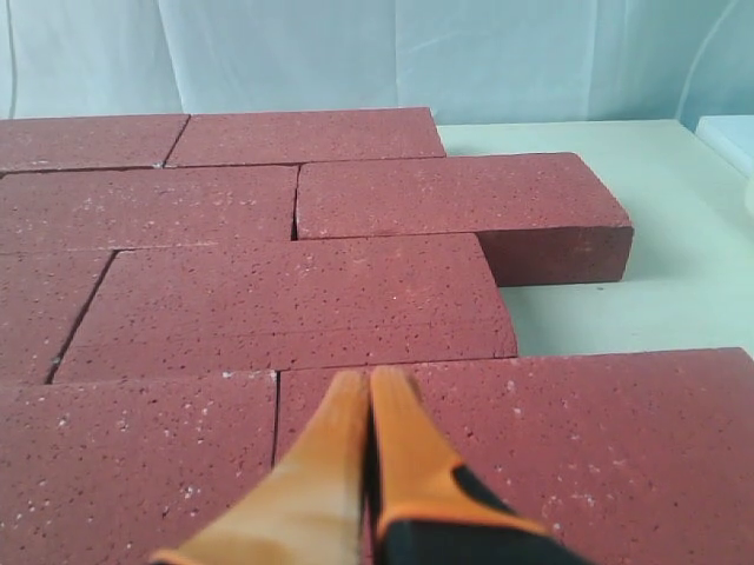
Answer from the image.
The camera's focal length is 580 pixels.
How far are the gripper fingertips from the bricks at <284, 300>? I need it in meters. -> 0.222 m.
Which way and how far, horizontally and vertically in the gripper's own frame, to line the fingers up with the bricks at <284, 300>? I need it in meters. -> Left 0.050 m; down 0.069 m.
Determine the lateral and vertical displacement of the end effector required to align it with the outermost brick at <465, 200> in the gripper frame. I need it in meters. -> Right 0.071 m; down 0.038 m.
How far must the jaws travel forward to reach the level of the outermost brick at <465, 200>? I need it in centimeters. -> 31.3 cm.
